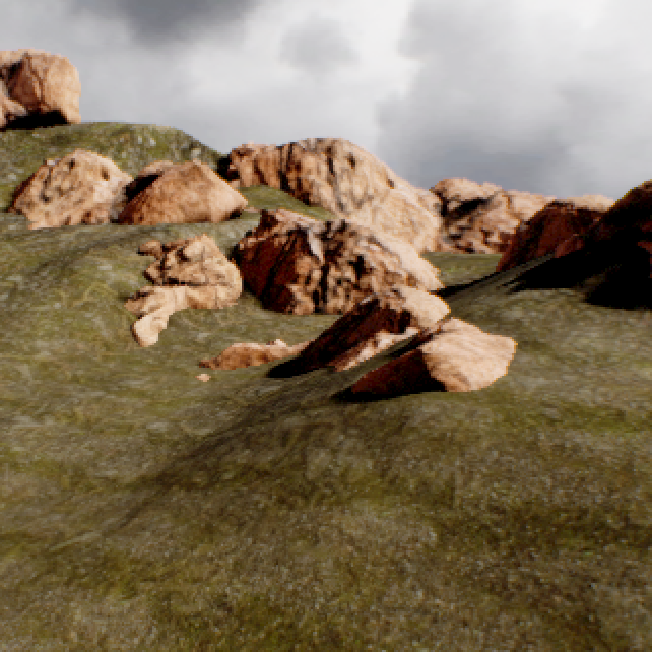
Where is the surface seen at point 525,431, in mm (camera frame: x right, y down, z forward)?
(3572, 2028, 13004)

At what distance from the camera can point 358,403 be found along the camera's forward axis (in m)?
15.0

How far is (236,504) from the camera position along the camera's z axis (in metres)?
12.1

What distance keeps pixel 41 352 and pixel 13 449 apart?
10.1 metres

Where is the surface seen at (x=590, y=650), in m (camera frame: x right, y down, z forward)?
(3.12, 3.99, 8.43)

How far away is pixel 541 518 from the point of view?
10819mm

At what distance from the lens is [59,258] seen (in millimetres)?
35931

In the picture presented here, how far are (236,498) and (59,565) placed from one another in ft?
11.6

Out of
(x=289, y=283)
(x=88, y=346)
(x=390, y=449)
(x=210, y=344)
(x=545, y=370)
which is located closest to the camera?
(x=390, y=449)

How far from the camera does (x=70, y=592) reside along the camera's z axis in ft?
33.4

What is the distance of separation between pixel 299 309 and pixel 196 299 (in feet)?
19.3

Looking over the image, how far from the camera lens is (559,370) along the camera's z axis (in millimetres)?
15596

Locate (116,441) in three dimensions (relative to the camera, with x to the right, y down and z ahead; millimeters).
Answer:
(-6066, 3349, 17792)

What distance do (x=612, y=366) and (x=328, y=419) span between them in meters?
6.32

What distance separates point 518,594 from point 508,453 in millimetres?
3315

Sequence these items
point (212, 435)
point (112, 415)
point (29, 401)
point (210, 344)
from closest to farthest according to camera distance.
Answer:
1. point (212, 435)
2. point (112, 415)
3. point (29, 401)
4. point (210, 344)

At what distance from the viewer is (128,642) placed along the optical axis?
9.15 metres

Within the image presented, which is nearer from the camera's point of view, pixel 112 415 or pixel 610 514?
pixel 610 514

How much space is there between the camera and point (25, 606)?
9837 millimetres

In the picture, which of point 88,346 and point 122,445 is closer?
point 122,445

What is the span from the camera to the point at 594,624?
8784mm

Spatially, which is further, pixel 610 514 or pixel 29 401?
pixel 29 401

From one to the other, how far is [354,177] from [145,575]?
62962 mm
